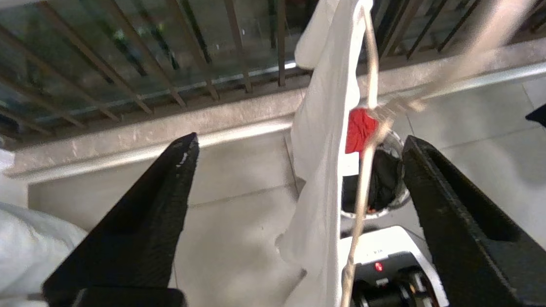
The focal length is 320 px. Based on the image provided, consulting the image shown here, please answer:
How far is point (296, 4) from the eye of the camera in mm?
906

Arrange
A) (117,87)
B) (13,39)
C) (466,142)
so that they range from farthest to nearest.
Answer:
(466,142) > (117,87) > (13,39)

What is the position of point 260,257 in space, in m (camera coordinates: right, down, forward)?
(-0.059, 0.451, 1.381)

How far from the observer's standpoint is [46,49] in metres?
0.853

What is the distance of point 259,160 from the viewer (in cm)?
149.5

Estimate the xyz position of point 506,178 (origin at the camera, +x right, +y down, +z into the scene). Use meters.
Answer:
(1.077, 0.116, 1.458)

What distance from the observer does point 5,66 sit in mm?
883

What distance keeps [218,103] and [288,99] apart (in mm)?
283

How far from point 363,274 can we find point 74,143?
1.239 meters

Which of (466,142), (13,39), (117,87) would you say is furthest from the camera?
(466,142)

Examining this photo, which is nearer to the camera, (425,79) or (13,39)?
(13,39)

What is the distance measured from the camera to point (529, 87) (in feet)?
5.016

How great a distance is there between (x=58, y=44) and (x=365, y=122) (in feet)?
3.138

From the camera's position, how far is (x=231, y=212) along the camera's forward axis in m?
1.450

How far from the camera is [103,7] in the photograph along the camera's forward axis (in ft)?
2.485

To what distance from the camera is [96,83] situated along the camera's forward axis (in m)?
1.037

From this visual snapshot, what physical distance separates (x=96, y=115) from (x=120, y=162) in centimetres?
31.1

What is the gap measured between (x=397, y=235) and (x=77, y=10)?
1.218m

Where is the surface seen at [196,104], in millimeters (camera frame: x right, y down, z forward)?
(-305, -193, 1255)

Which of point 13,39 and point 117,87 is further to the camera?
point 117,87

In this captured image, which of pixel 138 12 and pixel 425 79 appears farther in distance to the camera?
pixel 425 79

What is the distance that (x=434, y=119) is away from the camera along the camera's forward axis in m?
1.528

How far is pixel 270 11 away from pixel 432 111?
3.306 feet
